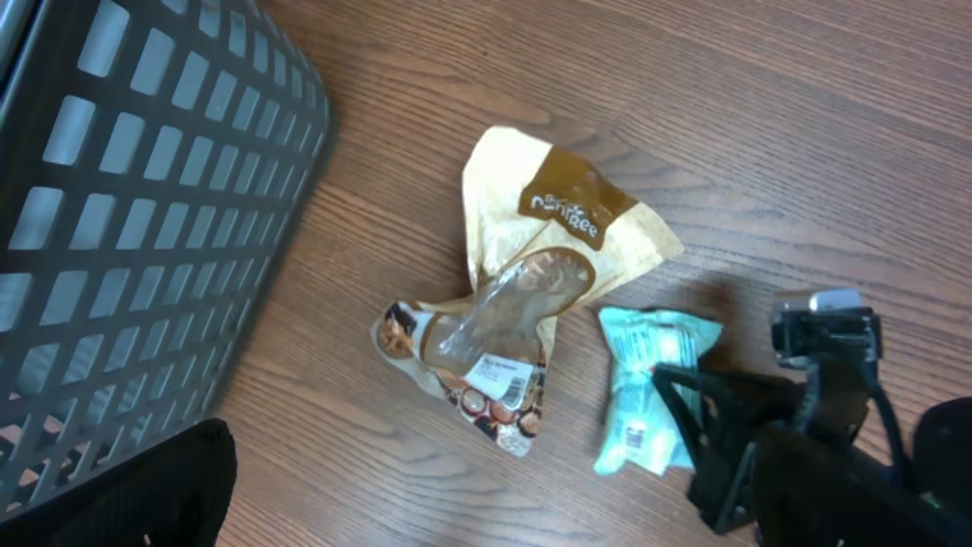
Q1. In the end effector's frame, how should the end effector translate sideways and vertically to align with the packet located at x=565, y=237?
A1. 2.0 in right / 1.9 in down

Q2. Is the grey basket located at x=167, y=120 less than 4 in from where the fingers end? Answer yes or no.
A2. no

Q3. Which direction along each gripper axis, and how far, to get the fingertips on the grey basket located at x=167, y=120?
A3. 6.0 in left / 1.4 in up / 6.8 in forward

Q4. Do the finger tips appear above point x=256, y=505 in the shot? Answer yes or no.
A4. yes

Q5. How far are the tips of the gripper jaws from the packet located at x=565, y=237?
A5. roughly 9.6 in

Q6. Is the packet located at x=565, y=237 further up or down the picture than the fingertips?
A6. up

